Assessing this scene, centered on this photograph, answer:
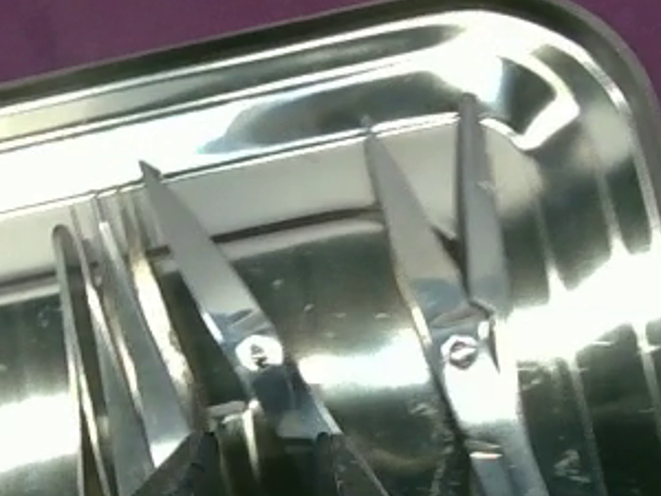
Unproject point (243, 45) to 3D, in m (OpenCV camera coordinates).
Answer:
(-0.017, -0.040, 0.172)

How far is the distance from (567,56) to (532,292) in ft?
0.149

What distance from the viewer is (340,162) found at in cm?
17.1

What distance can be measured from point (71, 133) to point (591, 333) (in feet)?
0.359

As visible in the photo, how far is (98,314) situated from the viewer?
6.62 inches

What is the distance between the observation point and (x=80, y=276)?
0.557 feet

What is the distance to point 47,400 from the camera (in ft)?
0.544

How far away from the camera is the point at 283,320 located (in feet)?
0.545

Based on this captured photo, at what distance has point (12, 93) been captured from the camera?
0.569 feet

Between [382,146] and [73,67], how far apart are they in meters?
0.064

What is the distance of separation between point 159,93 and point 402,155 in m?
0.050

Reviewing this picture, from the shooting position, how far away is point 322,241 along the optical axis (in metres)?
0.169

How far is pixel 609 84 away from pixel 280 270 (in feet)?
0.235

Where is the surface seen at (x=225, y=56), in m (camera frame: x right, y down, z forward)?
(-0.021, -0.038, 0.172)

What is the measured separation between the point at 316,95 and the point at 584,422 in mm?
81

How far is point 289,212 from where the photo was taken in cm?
17.0

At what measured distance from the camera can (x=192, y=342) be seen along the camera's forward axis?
0.165 meters

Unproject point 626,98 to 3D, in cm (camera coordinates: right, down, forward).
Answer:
(5.6, -2.8, 16.4)
